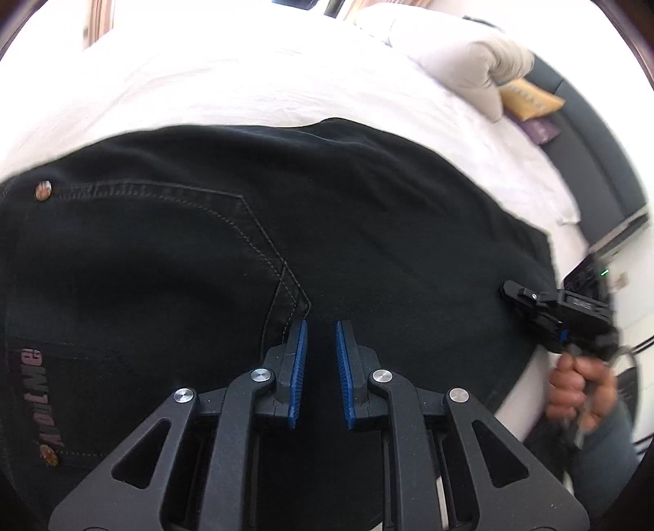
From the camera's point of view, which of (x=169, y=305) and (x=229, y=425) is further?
(x=169, y=305)

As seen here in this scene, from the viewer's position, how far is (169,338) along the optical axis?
109mm

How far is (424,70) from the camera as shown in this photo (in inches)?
31.35

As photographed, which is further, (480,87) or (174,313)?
(480,87)

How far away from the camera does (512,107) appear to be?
93.2 cm

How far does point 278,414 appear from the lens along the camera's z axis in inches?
2.59

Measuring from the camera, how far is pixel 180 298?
0.381ft

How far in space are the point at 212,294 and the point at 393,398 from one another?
99mm

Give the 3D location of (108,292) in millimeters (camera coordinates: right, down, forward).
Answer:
(-118, 15, 101)

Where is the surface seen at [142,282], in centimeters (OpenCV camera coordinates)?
(-9.7, 0.9, 11.0)

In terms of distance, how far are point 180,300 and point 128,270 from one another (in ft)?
0.119

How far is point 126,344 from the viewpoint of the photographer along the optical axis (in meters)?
0.098

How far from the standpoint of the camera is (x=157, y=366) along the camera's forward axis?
0.332ft

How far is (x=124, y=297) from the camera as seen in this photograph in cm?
10.6

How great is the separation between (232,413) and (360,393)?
4.1 cm

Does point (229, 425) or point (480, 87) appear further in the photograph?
point (480, 87)

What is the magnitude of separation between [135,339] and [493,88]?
4.793ft
